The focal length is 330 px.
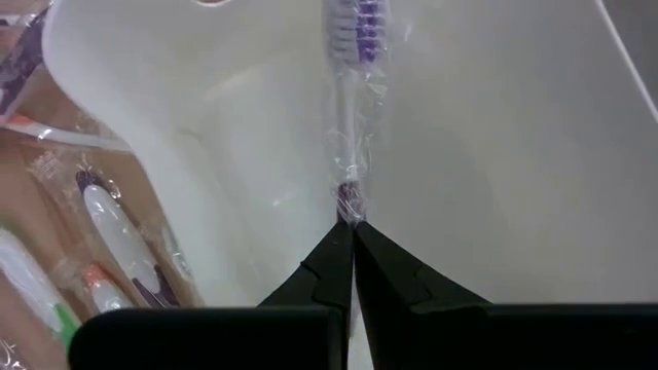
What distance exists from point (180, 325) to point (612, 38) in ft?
0.70

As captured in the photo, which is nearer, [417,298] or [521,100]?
[417,298]

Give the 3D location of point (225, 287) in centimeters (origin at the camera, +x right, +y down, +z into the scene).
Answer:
(-4.8, 5.0, 15.8)

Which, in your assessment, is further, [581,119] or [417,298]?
[581,119]

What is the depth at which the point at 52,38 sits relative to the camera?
0.475 ft

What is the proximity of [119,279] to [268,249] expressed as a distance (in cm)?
7.1

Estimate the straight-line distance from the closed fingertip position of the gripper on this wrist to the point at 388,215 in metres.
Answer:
0.05

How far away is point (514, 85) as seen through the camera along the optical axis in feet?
0.53

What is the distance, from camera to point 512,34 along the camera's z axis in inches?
6.33

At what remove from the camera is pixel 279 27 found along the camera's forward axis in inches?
6.33

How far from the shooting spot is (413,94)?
0.526ft

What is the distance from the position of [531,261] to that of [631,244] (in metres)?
0.05

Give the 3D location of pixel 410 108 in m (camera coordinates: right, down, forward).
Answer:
(0.040, -0.035, 0.160)

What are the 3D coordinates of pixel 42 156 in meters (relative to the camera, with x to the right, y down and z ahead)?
(-0.138, -0.012, 0.161)

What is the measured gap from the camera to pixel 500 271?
0.17 metres

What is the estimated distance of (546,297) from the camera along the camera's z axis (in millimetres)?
165

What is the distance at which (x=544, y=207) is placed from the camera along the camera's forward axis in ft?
0.55

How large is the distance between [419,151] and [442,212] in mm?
32

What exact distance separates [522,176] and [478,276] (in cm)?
5.4

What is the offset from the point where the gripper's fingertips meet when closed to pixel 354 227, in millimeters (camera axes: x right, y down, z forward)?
(-2, -5, -7)

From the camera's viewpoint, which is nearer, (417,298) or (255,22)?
(417,298)

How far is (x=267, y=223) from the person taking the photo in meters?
0.16

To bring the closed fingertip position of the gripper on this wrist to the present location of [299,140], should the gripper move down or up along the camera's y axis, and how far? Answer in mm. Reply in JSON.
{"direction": "up", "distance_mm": 39}

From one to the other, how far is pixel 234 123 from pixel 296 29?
0.179 feet

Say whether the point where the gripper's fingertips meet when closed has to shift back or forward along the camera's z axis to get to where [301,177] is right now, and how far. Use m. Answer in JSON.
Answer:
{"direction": "forward", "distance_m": 0.052}
